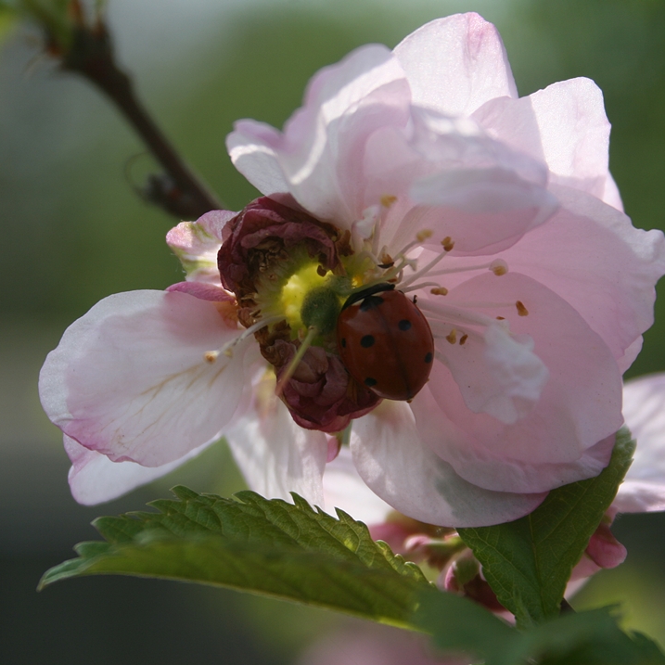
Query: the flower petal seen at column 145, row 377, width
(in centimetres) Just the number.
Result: 0.9
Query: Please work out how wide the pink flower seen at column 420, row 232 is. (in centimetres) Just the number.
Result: 3.3
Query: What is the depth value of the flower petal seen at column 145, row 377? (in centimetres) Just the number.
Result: 7.3
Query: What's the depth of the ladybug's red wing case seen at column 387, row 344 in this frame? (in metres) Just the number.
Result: 0.069
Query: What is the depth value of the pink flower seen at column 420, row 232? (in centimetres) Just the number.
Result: 7.4
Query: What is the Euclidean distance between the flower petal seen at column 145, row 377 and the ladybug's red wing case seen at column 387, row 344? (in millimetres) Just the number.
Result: 14
